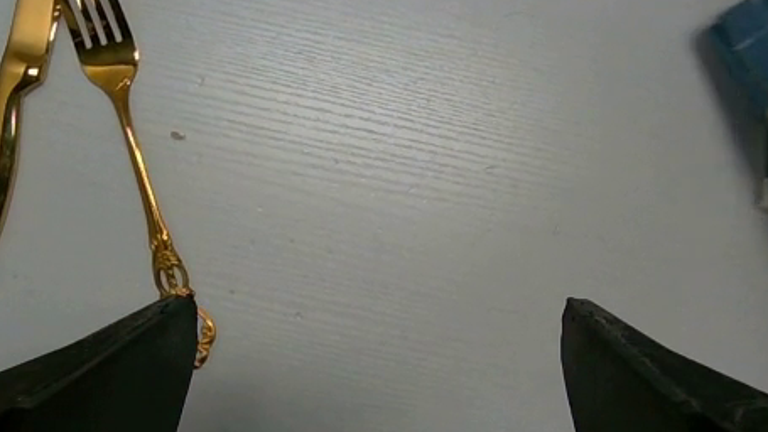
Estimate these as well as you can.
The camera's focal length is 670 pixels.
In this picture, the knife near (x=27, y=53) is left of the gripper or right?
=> left
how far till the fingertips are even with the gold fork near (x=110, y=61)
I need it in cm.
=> 18
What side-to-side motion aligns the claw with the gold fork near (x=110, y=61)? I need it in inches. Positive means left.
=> +5
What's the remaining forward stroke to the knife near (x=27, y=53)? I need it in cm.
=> 17
